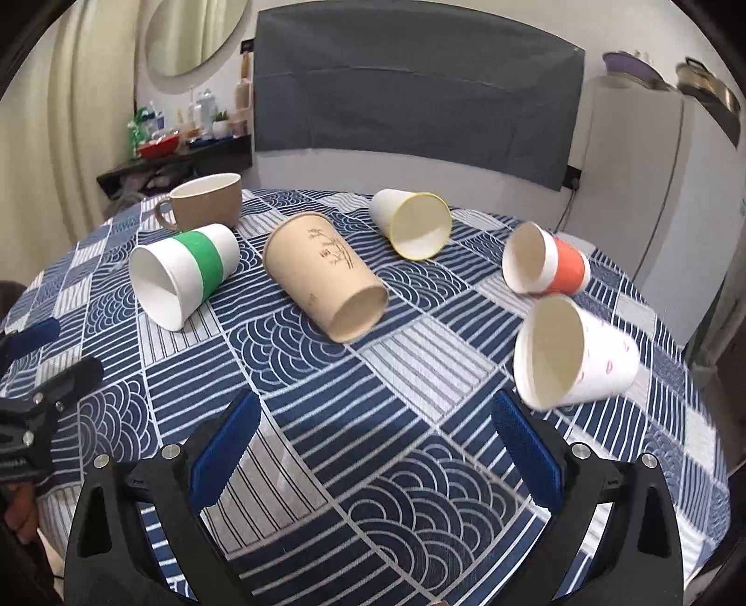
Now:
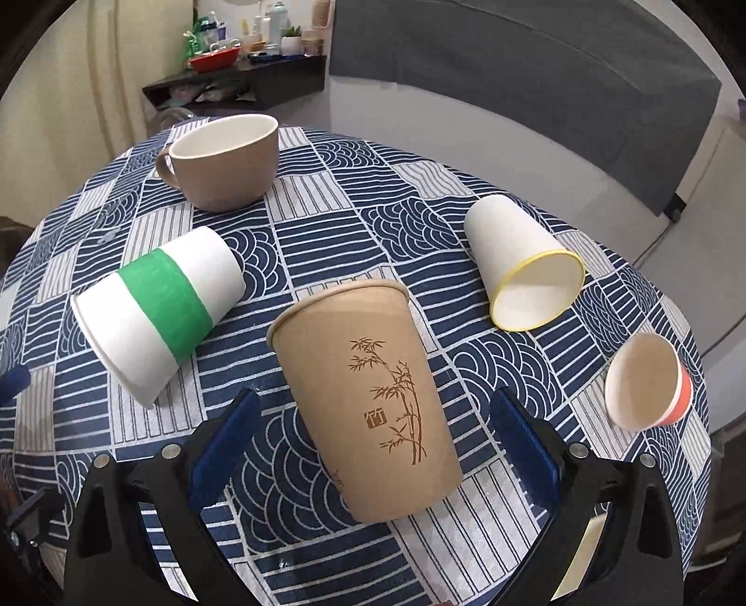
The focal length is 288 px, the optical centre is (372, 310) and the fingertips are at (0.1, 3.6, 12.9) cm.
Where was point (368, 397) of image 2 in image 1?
[319, 246]
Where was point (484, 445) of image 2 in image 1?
[411, 311]
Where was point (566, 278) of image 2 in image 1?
[441, 219]
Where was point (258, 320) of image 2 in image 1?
[248, 279]
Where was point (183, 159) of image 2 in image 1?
[181, 198]
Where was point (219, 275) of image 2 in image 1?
[228, 245]
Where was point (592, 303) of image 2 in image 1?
[483, 242]
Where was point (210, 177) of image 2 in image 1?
[201, 210]
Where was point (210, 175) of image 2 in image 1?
[201, 208]
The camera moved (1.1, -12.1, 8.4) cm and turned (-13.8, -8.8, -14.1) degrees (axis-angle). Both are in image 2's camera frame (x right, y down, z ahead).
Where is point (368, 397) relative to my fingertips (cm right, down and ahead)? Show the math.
Match in image 1: (319, 246)
Lens distortion: small
Corrected for the turn = (319, 246) rotated by (13.8, 8.8, 14.1) degrees = (388, 163)
Disparity in y = 163 - 397 = -234 px
Pixels from centre = 163 - 310 = -147 px
Depth = (focal length · move down - pixels from centre · move ahead) / disparity = (288 · (-12.1) - (-147) · 8.4) / (-234) = (-3484.8 - (-1234.8)) / (-234) = -2250 / (-234) = 9.6 cm
Right of the camera = (x - centre x) · depth / focal length = (368 - 372) · 9.6 / 288 = -0.1 cm
Down from the camera = (y - centre y) · depth / focal length = (397 - 310) · 9.6 / 288 = 2.9 cm
From the fingertips = (right, down, depth) - fingertips = (-0.1, 2.9, 9.6) - (0.1, 3.6, 12.9) = (-0.2, -0.7, -3.3) cm
Would closing now pinch that exact spot? maybe
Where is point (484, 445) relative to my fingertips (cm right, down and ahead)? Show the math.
Match in image 1: (411, 311)
Lens distortion: too large to triangulate
Estimated depth ≈ 14.2 cm
Right of the camera ≈ 6.4 cm
Down from the camera ≈ 7.7 cm
From the fingertips = (right, down, depth) - fingertips = (6.4, 7.7, 14.2) - (0.1, 3.6, 12.9) = (6.3, 4.1, 1.3) cm
Would closing now pinch that exact spot? no
